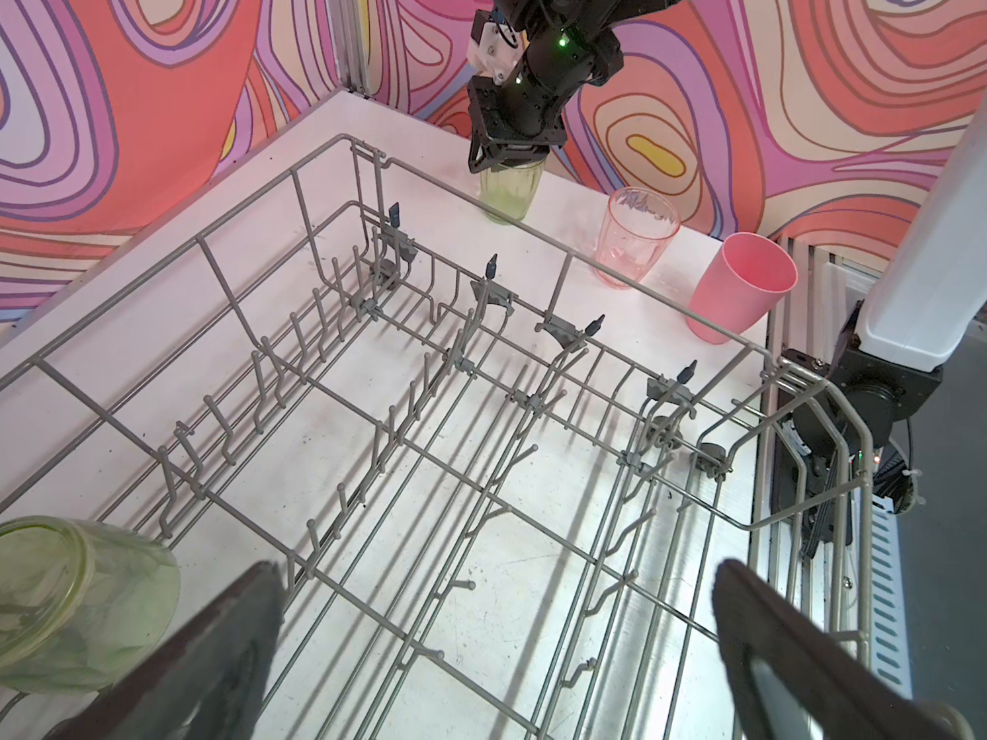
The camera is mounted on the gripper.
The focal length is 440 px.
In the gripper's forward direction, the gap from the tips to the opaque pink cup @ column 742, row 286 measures 14.0 inches.
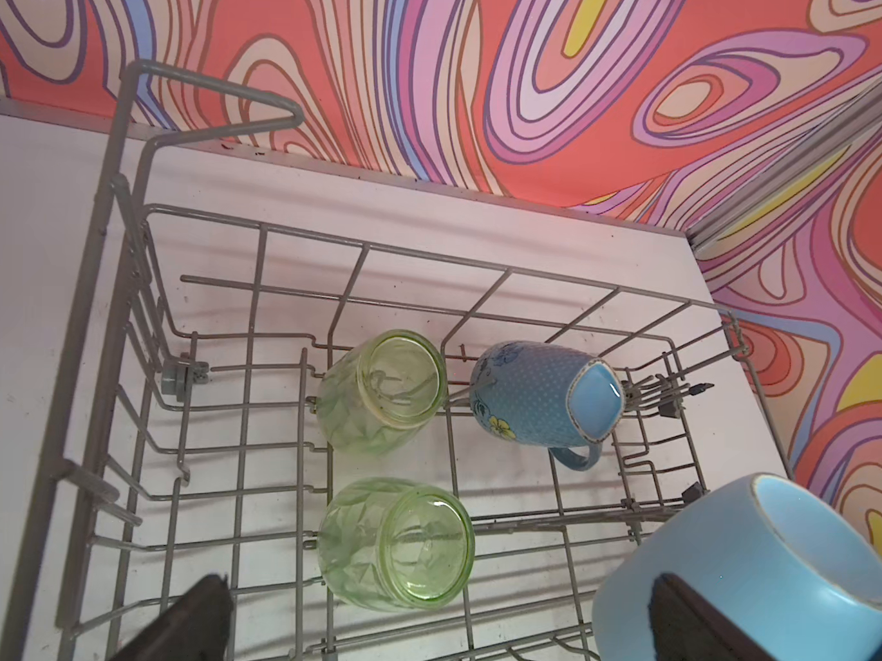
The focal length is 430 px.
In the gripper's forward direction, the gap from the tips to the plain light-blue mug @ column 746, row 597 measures 1.8 inches.
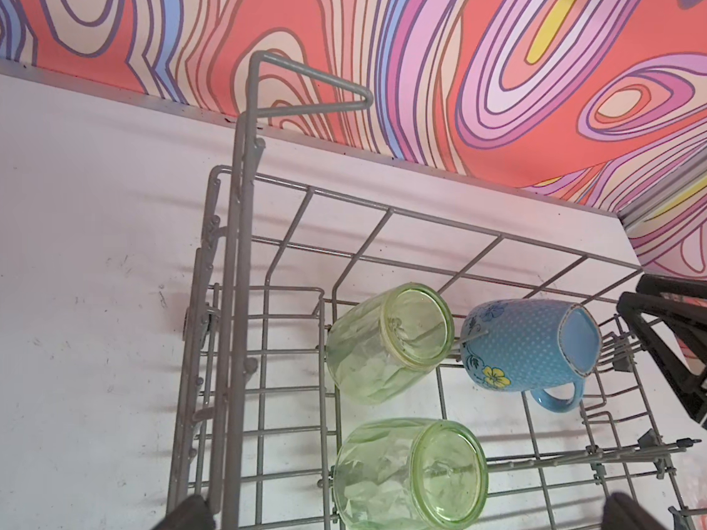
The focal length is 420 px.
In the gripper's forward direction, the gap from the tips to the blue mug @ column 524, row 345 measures 8.7 inches.
